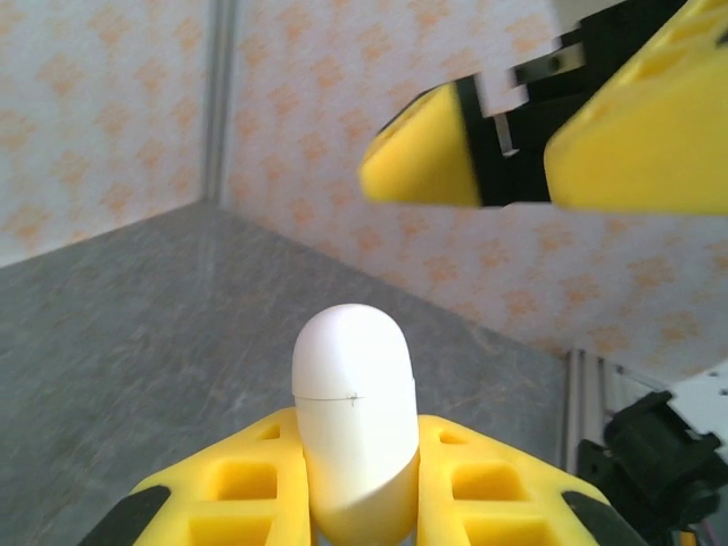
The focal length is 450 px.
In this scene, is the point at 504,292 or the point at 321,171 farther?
the point at 321,171

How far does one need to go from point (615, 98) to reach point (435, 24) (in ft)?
2.064

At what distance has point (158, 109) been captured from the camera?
0.723 meters

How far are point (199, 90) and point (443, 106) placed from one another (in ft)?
2.357

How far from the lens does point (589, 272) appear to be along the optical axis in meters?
0.666

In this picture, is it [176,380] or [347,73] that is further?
[347,73]

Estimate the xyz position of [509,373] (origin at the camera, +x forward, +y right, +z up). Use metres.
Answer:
(0.620, 0.209, -0.139)

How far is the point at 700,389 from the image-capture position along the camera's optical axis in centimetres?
36.7

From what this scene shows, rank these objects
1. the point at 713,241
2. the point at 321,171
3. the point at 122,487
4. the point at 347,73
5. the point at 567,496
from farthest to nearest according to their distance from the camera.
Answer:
the point at 321,171 > the point at 347,73 > the point at 713,241 > the point at 122,487 > the point at 567,496

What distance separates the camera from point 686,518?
1.167 feet

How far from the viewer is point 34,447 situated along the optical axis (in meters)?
0.379

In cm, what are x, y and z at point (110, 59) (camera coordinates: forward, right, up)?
(61.9, -34.6, 29.9)

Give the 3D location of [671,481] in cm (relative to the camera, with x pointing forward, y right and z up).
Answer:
(34.8, 24.6, -16.3)

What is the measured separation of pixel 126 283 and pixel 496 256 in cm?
54.6

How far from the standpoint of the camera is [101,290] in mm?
571

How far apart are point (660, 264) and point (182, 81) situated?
2.594ft

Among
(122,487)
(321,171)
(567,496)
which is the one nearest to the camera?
(567,496)

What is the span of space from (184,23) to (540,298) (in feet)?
2.342

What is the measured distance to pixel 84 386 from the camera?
442mm

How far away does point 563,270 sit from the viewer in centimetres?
68.1

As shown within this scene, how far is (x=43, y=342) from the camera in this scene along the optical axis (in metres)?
0.477

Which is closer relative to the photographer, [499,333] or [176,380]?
[176,380]

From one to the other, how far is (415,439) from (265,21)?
0.810m
